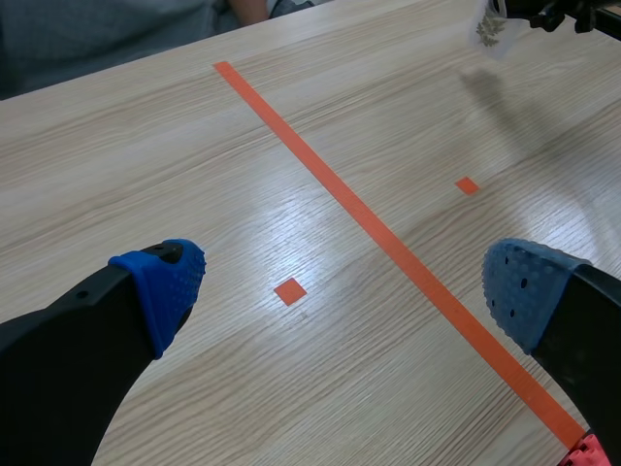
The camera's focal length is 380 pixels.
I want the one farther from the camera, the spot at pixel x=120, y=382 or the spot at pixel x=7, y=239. The spot at pixel x=7, y=239
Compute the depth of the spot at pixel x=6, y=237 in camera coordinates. 33.7 centimetres
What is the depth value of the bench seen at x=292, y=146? 41.3 centimetres
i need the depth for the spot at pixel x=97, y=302 7.5 centimetres
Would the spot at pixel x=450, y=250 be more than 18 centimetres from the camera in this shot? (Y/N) Y
